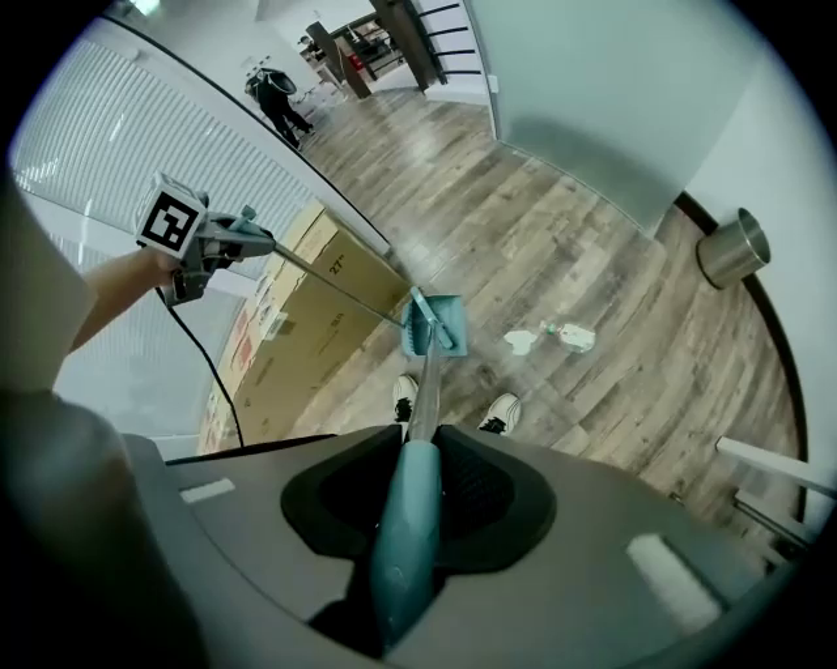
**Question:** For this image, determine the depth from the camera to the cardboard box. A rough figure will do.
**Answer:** Roughly 23 inches.

